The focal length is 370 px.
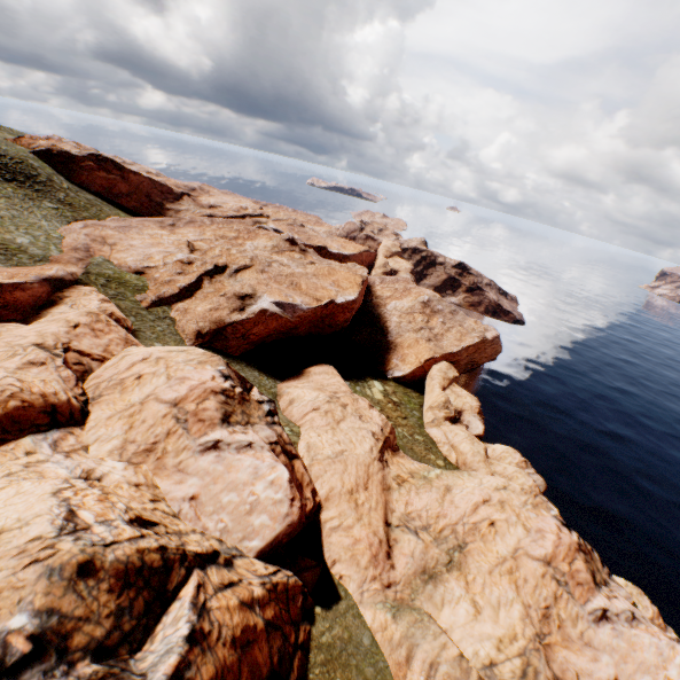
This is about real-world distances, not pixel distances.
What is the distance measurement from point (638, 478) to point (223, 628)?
55.6 metres

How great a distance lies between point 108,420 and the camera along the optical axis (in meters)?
22.0

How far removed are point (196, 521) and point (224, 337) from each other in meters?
22.3

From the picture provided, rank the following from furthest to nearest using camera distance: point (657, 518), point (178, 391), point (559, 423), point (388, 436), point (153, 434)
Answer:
point (559, 423), point (657, 518), point (388, 436), point (178, 391), point (153, 434)

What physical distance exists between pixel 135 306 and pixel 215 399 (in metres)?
20.7

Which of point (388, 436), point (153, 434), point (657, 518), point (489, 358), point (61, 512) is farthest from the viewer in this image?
point (489, 358)

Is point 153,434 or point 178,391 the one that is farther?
point 178,391

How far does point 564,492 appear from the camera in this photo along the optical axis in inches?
1637

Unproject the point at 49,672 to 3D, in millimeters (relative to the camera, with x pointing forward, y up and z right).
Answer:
(9143, -8336, -7257)

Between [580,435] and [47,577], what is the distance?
201 feet

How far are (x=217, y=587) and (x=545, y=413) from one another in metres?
55.7

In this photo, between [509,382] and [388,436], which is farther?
[509,382]

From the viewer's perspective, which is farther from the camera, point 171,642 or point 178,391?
point 178,391

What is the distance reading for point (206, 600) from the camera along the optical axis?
1286cm

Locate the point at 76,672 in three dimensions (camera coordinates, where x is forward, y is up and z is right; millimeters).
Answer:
(9535, -8704, -6888)

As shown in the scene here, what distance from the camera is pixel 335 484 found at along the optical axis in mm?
25362

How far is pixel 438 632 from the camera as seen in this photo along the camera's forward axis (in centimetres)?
1844

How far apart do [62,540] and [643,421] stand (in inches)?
3075

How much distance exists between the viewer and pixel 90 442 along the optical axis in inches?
814

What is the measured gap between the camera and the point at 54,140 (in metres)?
67.7

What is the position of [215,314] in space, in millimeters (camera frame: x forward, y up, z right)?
(38428, 2576, -12952)

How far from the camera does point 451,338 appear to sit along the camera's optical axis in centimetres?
5811

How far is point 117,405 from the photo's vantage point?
2279 cm
